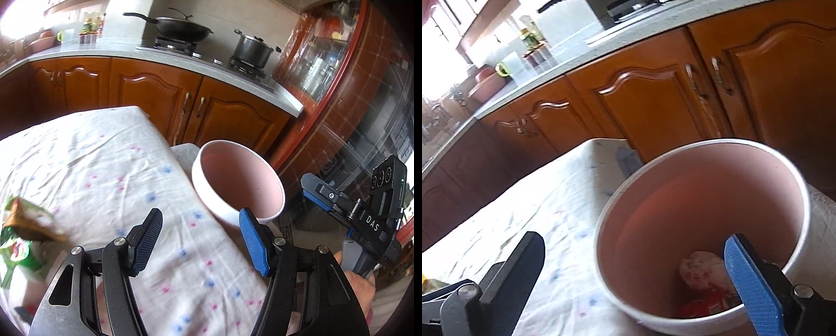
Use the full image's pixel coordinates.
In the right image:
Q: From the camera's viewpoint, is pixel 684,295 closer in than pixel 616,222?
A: no
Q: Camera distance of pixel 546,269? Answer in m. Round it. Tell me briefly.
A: Depth: 0.32 m.
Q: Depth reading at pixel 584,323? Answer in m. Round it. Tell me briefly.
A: Around 0.23 m.
